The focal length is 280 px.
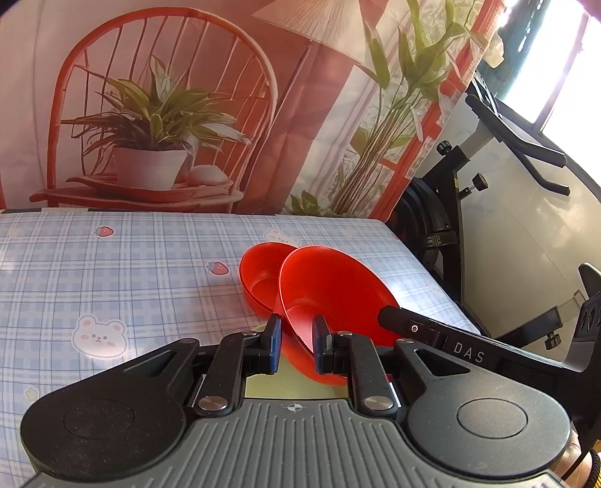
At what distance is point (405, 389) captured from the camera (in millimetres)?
72

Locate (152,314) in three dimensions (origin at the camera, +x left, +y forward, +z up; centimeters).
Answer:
(16.1, 28.1, -7.0)

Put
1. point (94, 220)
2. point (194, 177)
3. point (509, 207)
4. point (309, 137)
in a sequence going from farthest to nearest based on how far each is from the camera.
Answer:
point (509, 207) → point (309, 137) → point (194, 177) → point (94, 220)

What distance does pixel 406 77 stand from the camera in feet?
1.621

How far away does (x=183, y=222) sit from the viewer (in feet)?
1.361

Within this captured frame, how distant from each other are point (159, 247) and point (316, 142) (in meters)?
0.386

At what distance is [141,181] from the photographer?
0.445m

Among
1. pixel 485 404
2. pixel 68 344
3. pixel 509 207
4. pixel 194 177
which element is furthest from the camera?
pixel 509 207

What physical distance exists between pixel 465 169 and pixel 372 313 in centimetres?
91.2

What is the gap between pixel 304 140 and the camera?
547mm

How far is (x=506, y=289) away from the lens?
0.824 meters

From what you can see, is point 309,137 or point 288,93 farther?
point 309,137

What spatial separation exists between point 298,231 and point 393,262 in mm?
208

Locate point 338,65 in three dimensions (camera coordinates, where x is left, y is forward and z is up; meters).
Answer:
(-0.081, 0.430, 0.347)

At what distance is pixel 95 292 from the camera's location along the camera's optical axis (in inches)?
10.38

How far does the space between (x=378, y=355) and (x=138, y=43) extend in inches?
18.18

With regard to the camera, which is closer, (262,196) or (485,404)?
(485,404)

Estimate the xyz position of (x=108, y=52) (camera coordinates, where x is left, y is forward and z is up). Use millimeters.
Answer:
(271, 256, 291)

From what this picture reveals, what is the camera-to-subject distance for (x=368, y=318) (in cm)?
19.7

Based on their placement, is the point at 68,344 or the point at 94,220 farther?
the point at 94,220

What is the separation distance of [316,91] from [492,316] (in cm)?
100.5

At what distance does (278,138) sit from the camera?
1.708ft

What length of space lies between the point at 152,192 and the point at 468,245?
1084 mm
